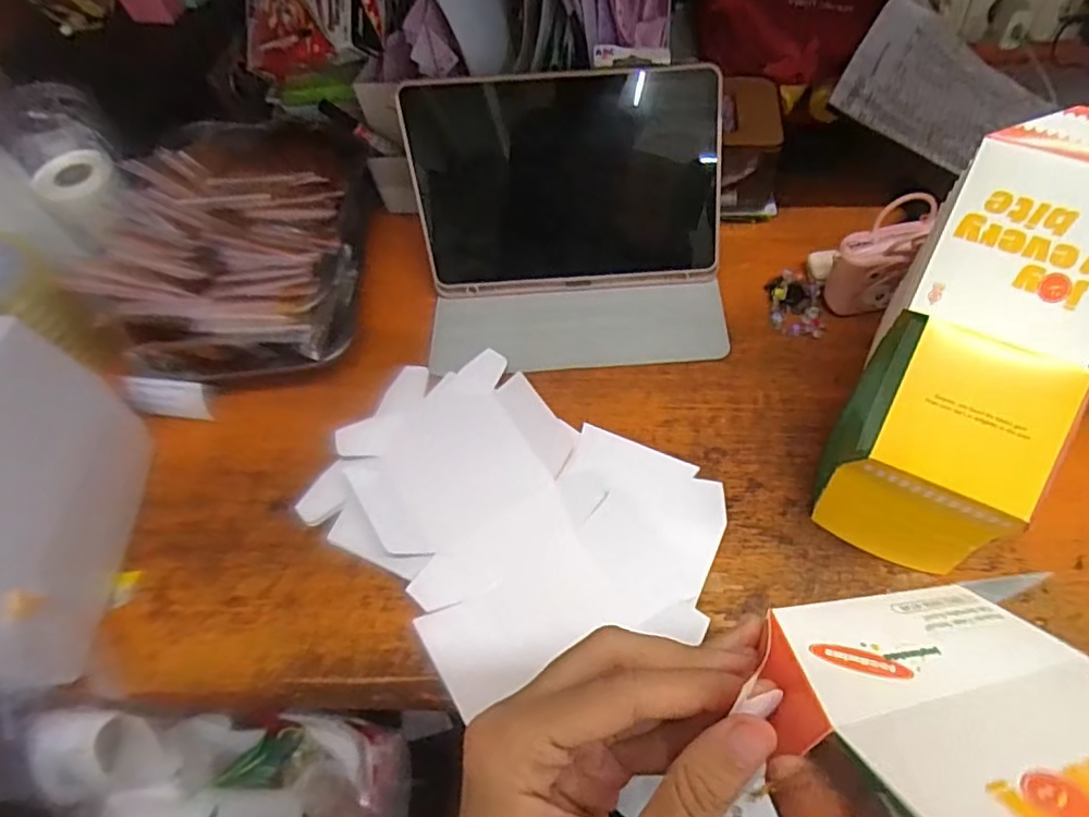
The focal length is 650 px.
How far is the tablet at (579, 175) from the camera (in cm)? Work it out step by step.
Edge pixels: (413, 185), (718, 164)
True size ≈ 29.0 cm
Apparent size = sqrt((718 - 413)^2 + (185 - 164)^2) = 306 px
Depth = focal length * true size / apparent size = 650 * 29.0 / 306 = 61.6 cm
